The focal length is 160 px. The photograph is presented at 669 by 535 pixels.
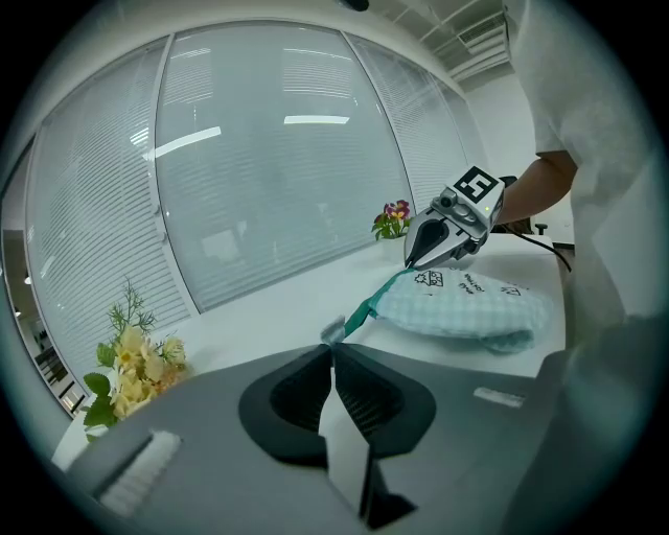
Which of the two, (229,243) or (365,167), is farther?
(365,167)

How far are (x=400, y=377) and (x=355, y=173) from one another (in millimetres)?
720

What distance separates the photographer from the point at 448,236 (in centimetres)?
21.1

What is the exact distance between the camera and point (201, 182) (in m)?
0.387

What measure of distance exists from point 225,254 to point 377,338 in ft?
1.698

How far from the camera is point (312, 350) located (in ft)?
0.298

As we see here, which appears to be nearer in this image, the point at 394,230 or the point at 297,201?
the point at 394,230

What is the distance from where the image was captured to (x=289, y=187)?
51.8 cm

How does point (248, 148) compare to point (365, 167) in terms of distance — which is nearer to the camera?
point (248, 148)

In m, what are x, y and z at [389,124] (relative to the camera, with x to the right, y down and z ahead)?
(0.294, -0.774, 0.675)

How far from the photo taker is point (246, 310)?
358 mm

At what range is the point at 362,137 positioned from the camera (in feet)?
2.015

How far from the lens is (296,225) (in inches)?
21.58

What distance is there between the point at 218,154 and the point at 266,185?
0.680 feet

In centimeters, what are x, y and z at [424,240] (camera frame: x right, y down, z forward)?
(15.2, -4.1, 24.8)

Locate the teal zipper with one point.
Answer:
[368, 303]

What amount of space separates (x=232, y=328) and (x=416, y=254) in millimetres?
380

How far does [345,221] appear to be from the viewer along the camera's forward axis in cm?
63.0
